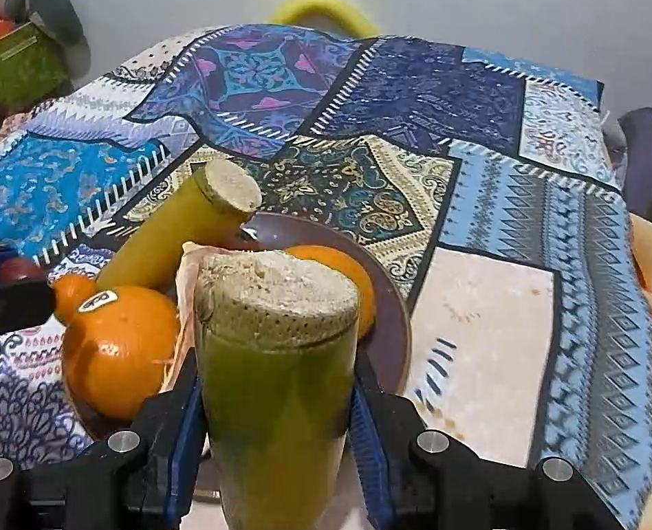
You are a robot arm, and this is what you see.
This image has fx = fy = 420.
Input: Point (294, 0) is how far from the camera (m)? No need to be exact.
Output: about 1.09 m
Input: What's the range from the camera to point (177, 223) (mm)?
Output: about 196 mm
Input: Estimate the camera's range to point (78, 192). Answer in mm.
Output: about 327 mm
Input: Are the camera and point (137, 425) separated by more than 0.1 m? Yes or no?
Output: no
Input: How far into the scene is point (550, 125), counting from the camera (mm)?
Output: about 384 mm
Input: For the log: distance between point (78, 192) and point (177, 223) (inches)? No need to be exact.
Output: about 8 in
